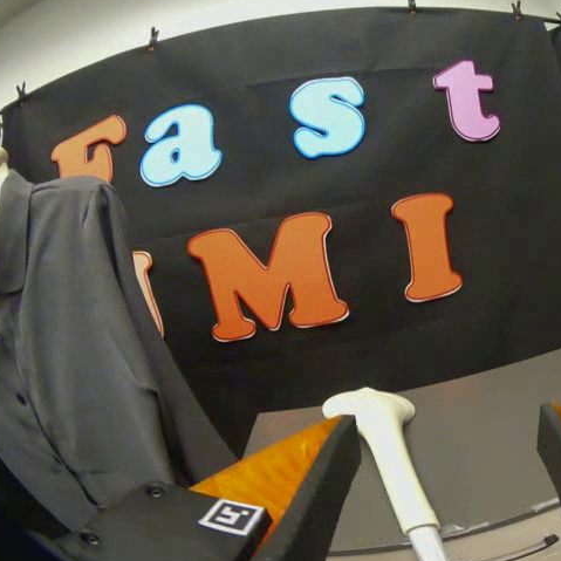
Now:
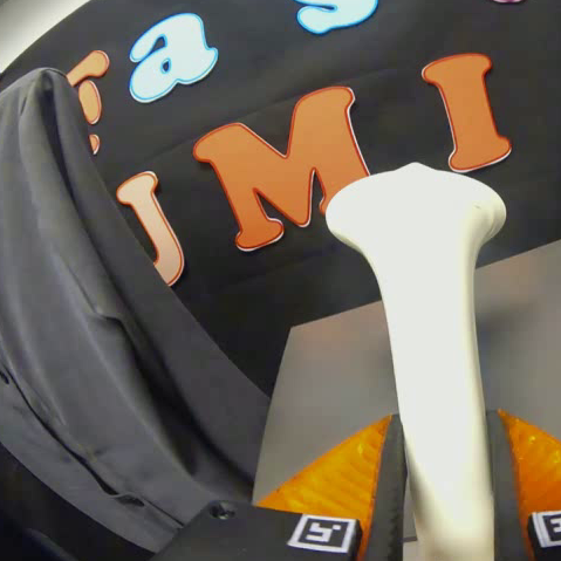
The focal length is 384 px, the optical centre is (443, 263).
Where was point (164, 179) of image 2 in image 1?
[157, 262]
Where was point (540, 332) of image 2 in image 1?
[437, 443]
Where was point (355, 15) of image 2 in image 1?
[343, 144]
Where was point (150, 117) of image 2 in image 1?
[155, 202]
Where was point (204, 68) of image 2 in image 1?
[208, 168]
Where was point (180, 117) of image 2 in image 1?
[181, 209]
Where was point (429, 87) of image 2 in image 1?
[396, 222]
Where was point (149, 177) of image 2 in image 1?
[144, 257]
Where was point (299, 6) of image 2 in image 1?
[296, 125]
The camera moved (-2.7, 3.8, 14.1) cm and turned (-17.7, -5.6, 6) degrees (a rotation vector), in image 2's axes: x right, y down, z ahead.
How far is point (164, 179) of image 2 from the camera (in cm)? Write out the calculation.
Same point in image 1: (157, 262)
Lens distortion: too large to triangulate
Estimated depth: about 64.5 cm
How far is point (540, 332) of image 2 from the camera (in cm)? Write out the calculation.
Same point in image 1: (437, 443)
Lens distortion: too large to triangulate
Estimated depth: about 30.6 cm
